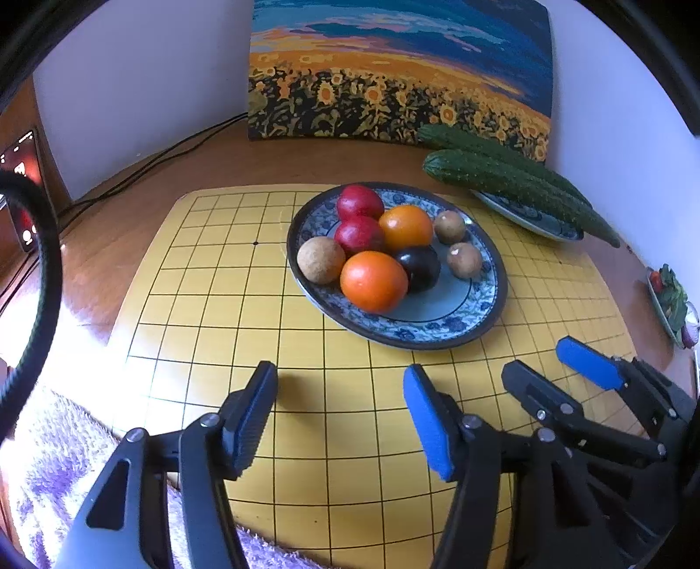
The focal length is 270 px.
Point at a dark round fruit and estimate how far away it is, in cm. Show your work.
Position in the image: (419, 261)
Edge pixels: (412, 246), (429, 289)
Size in the image = √((429 − 412)² + (289 − 246)²) = 46 px
Real size ≈ 2.6 cm
Depth = focal length × real size / size in the image = 270 × 2.6 / 46 = 15.3 cm
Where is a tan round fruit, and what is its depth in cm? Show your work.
Position in the image: (319, 258)
Edge pixels: (308, 240), (335, 279)
Size in the image = √((335 − 308)² + (279 − 240)²) = 47 px
Real size ≈ 2.5 cm
Depth = focal length × real size / size in the image = 270 × 2.5 / 47 = 14.4 cm
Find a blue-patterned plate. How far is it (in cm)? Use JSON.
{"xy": [443, 317], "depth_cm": 14.8}
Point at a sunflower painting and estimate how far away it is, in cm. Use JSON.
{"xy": [375, 70], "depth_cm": 25.6}
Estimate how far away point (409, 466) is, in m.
0.103
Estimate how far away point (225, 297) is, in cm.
15.1
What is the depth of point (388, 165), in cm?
27.5
